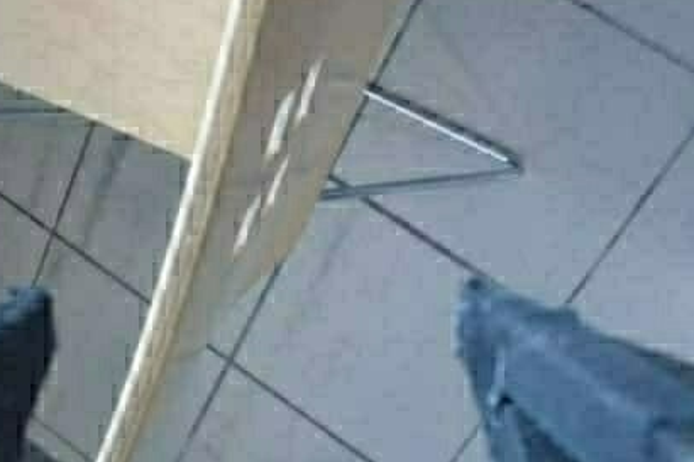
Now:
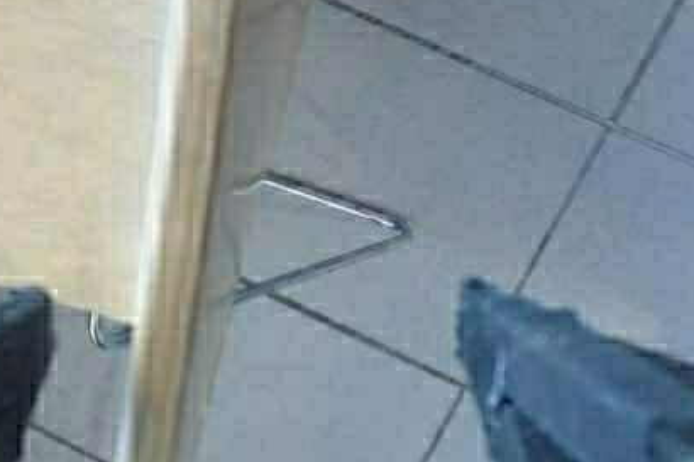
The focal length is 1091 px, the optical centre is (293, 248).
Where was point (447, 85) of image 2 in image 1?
[575, 34]
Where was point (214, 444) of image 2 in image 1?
[314, 345]
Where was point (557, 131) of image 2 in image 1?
[674, 88]
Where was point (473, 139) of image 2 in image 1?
[592, 88]
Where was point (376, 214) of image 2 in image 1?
[493, 148]
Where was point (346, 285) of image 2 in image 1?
[455, 211]
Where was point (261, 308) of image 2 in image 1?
[375, 224]
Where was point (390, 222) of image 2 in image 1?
[503, 157]
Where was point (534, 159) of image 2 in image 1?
[647, 113]
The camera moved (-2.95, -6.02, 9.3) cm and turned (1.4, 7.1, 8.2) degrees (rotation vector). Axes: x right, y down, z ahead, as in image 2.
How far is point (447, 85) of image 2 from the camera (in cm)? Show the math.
Same point in image 1: (575, 34)
Lens distortion: small
Without the rotation = (575, 34) rotated by (-1.4, -7.1, -8.2) degrees = (404, 38)
Shift in y = 38 − 85 = -47 px
Pixels from centre = 38 − 248 = -210 px
Depth = (focal length × move down − pixels from centre × move ahead) / shift = (1091 × (-6.02) − (-210) × 9.3) / (-47) = (-6567.82 − (-1953)) / (-47) = -4614.82 / (-47) = 98.2 cm
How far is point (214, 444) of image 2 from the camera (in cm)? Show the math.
Same point in image 1: (314, 345)
Lens distortion: small
Without the rotation = (314, 345) rotated by (-1.4, -7.1, -8.2) degrees = (194, 378)
Shift in y = 378 − 444 = -66 px
Pixels from centre = 378 − 248 = 130 px
Depth = (focal length × move down − pixels from centre × move ahead) / shift = (1091 × (-6.02) − 130 × 9.3) / (-66) = (-6567.82 − 1209) / (-66) = -7776.82 / (-66) = 117.8 cm
